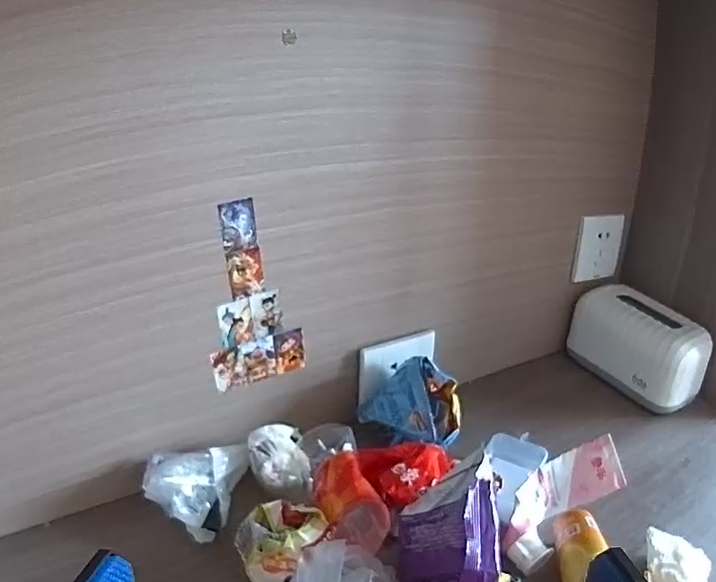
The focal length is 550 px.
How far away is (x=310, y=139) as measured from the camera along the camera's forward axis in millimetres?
423

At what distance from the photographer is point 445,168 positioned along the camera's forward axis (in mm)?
496

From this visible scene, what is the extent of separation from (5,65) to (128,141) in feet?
0.352

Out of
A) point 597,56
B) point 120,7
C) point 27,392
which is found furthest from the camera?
point 597,56

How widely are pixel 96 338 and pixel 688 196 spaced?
0.654 m

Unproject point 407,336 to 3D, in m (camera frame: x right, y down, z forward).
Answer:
(0.049, 0.044, 0.546)

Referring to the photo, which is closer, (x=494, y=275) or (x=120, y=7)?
(x=120, y=7)

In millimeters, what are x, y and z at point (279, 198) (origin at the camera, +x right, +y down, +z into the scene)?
(-61, -74, 429)

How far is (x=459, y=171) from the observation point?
1.659ft

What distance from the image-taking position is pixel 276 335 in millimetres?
473

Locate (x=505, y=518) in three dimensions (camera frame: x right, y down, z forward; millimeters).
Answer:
(116, 172, 391)

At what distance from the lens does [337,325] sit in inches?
19.74

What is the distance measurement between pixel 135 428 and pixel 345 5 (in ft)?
1.256

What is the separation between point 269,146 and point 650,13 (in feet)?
1.673

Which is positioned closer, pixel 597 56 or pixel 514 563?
pixel 514 563

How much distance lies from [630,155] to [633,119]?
48mm

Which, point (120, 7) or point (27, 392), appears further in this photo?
point (27, 392)

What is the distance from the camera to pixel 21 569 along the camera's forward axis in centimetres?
36.0

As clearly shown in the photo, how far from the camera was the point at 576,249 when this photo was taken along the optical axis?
0.635 meters

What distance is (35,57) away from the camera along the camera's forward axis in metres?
0.297

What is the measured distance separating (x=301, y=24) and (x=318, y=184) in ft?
0.430

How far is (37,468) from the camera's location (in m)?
0.391

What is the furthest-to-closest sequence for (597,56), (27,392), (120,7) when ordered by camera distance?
(597,56) → (27,392) → (120,7)
